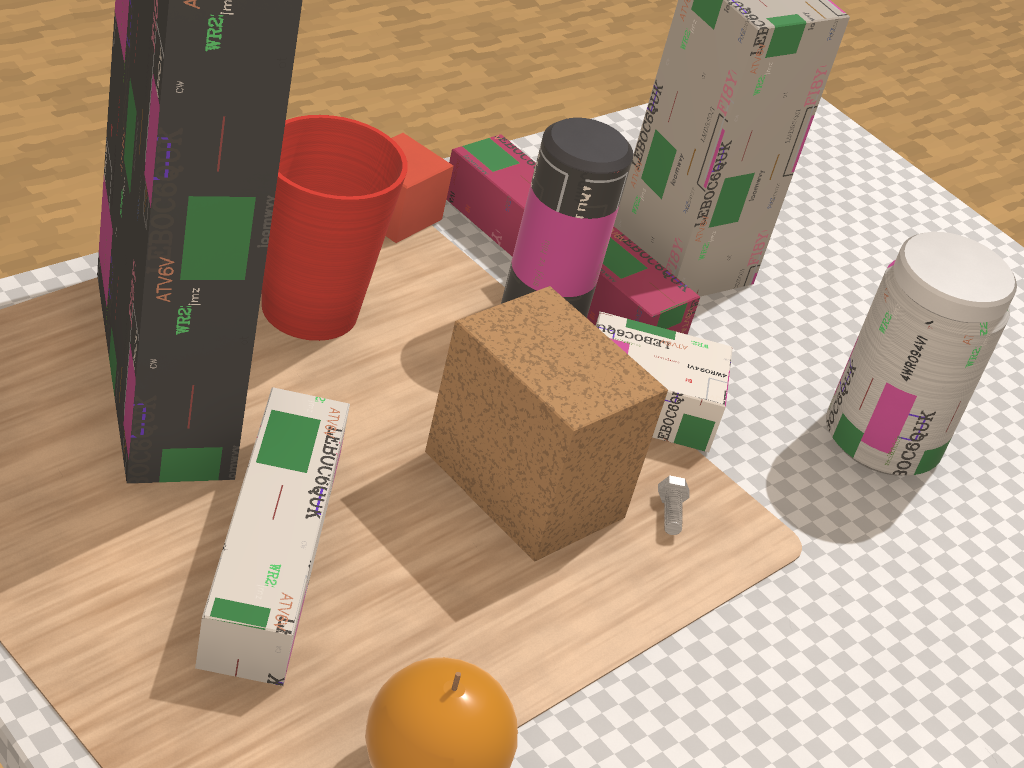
> Compute the depth of the box @ (273,539) in camera coordinates.
88.2 centimetres.
> Compute the depth of the spot at pixel (627,337) in camera coordinates.
106.1 centimetres.
> Compute the depth of the jar @ (921,353) in camera coordinates.
101.1 centimetres.
> Compute the depth of the can @ (570,211) in camera coordinates.
103.3 centimetres.
> Compute the depth of the spot at pixel (478,576) in camera coordinates.
94.3 centimetres.
> Compute the depth of the spot at pixel (435,191) in camera coordinates.
114.9 centimetres.
> I want to know how far the spot at pixel (627,337) is from the spot at pixel (807,14).
21.5 centimetres.
> Find the real distance, not the image one, between the box @ (273,539) and the jar @ (921,353).
37.9 centimetres.
